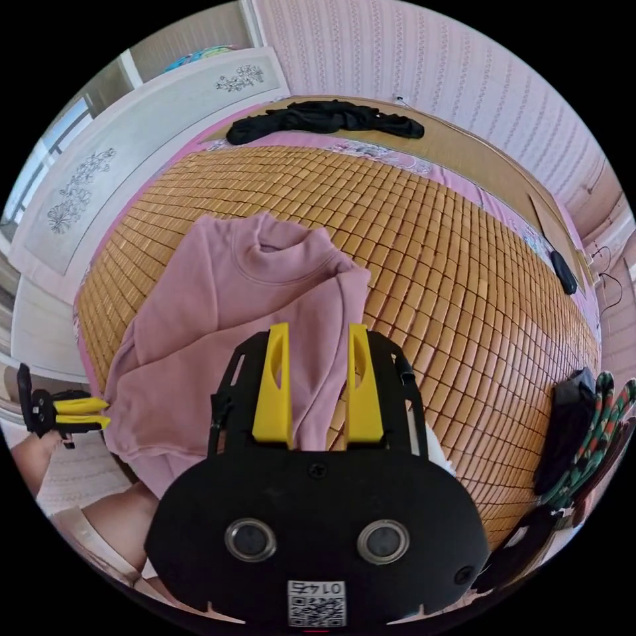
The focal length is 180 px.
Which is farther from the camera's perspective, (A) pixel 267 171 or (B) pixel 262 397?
(A) pixel 267 171

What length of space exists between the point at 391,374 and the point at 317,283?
0.20 meters

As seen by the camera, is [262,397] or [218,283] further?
[218,283]

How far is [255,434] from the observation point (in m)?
0.06

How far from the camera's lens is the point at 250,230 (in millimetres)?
288

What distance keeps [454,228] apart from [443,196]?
10.7 cm

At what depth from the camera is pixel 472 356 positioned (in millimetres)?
227

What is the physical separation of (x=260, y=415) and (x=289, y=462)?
24 mm

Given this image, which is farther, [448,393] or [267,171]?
[267,171]

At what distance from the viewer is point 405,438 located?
55 millimetres

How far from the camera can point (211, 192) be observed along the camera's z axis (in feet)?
1.22

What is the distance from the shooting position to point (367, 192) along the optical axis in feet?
1.08

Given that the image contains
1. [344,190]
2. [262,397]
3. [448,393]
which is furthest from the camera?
[344,190]

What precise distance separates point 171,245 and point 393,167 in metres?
0.59

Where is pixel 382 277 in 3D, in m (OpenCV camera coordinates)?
(0.101, -0.073, 0.272)

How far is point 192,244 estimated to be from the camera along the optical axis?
27.4cm

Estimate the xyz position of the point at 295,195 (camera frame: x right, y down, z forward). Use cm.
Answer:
(-4.8, -27.1, 33.6)

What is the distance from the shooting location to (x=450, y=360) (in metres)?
0.23

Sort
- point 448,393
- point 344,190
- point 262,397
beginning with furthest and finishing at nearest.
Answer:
point 344,190 > point 448,393 > point 262,397

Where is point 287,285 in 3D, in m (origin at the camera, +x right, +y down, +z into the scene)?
(-0.045, -0.058, 0.270)

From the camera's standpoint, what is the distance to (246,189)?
356mm

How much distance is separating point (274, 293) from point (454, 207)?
0.45 metres

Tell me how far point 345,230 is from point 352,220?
0.03 m
